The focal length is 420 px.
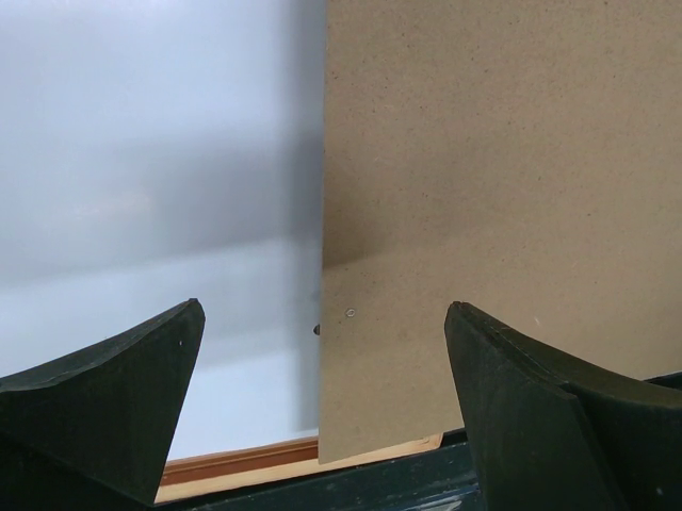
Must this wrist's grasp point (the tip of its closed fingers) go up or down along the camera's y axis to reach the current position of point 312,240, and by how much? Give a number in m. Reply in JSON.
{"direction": "up", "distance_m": 0.029}

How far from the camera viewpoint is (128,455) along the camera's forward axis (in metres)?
0.097

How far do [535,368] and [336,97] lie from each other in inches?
4.86

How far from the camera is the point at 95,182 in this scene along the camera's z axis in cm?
16.7

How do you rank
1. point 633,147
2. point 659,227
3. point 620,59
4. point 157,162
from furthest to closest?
point 659,227, point 633,147, point 620,59, point 157,162

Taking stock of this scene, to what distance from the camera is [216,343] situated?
21.7 cm

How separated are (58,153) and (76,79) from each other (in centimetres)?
2.9

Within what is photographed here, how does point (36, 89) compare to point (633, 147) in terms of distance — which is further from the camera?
point (633, 147)

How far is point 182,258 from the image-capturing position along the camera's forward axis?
0.190 m

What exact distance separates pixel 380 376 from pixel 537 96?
16.4cm

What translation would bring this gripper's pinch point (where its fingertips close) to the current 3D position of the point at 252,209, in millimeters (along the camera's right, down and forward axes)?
(-35, -42, 37)

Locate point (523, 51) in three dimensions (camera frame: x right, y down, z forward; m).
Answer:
(0.076, -0.089, 0.176)

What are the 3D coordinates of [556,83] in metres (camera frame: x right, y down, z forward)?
(0.096, -0.080, 0.186)

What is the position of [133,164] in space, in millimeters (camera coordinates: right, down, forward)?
(-84, -39, 166)

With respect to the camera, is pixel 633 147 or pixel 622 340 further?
pixel 622 340

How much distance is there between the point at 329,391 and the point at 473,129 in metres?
0.154

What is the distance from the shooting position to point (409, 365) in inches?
9.51

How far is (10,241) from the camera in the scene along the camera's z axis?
0.170m

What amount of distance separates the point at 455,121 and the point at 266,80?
0.082 m

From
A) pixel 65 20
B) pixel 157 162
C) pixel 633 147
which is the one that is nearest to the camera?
pixel 65 20

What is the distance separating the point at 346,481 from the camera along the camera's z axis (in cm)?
30.2

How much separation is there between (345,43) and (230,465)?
0.790 ft

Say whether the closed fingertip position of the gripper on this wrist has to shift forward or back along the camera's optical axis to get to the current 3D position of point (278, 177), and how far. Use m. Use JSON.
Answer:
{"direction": "forward", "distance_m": 0.033}

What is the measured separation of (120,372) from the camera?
94mm

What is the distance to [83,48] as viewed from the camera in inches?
5.69

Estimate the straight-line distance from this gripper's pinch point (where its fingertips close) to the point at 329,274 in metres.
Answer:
0.050

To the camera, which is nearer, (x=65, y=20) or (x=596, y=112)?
(x=65, y=20)
